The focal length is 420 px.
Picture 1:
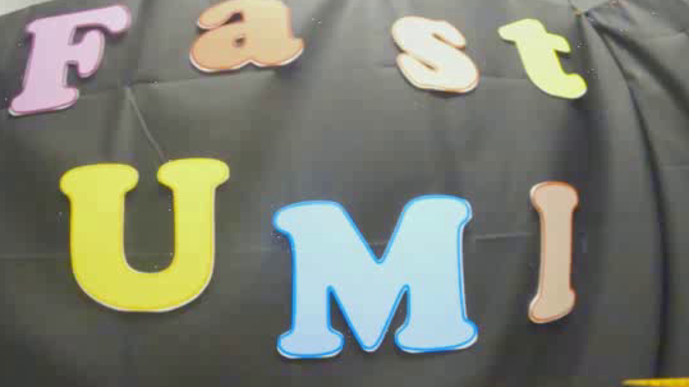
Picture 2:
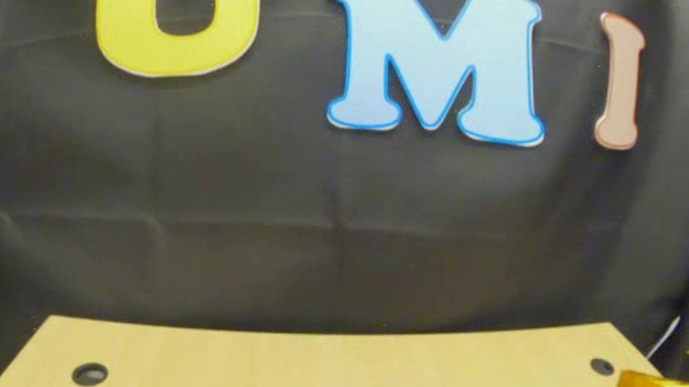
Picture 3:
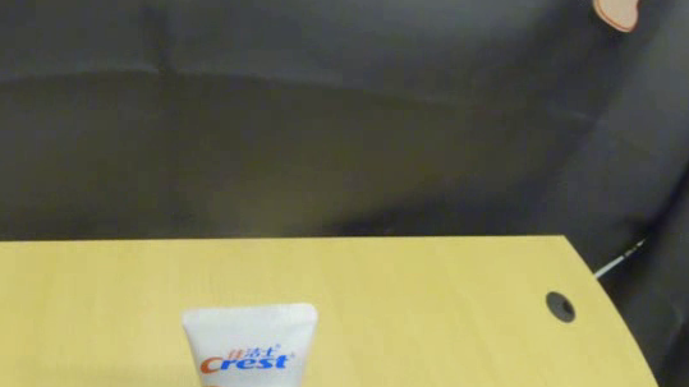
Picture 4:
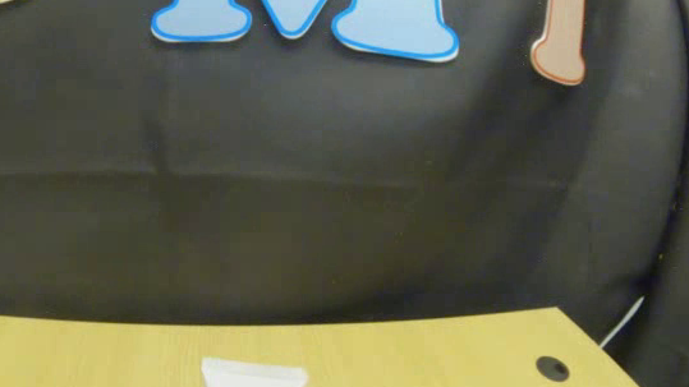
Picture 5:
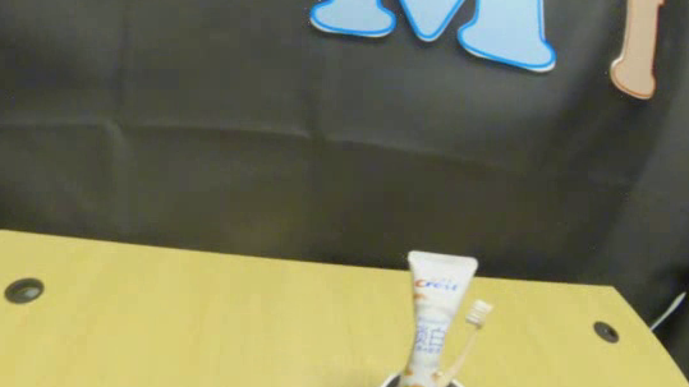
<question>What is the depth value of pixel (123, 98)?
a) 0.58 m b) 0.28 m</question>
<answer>a) 0.58 m</answer>
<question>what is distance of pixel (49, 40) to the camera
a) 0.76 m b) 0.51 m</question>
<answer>b) 0.51 m</answer>
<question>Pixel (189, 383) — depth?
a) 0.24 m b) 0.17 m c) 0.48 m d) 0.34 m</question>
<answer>d) 0.34 m</answer>
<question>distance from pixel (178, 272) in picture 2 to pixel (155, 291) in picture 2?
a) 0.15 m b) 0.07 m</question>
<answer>b) 0.07 m</answer>
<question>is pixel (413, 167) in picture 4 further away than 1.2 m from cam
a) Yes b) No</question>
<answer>b) No</answer>
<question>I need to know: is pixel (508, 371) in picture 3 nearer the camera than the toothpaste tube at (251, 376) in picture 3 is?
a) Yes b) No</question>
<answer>b) No</answer>
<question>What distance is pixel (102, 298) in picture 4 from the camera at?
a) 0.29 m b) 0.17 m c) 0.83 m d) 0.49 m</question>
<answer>d) 0.49 m</answer>
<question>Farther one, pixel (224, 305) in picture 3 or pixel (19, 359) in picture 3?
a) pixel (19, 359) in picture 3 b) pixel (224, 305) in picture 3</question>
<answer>b) pixel (224, 305) in picture 3</answer>
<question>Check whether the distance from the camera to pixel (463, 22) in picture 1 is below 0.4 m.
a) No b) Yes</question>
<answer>a) No</answer>
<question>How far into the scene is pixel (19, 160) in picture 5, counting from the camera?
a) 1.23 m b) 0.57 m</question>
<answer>b) 0.57 m</answer>
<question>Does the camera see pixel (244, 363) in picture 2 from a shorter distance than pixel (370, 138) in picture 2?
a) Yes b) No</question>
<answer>a) Yes</answer>
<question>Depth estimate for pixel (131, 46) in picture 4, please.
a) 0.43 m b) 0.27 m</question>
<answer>a) 0.43 m</answer>
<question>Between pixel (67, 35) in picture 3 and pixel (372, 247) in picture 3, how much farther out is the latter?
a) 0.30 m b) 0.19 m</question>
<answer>b) 0.19 m</answer>
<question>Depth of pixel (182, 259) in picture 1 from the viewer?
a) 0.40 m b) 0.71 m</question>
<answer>b) 0.71 m</answer>
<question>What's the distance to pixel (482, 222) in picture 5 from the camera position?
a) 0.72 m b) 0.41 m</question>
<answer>a) 0.72 m</answer>
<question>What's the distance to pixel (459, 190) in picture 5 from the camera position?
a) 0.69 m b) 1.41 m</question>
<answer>a) 0.69 m</answer>
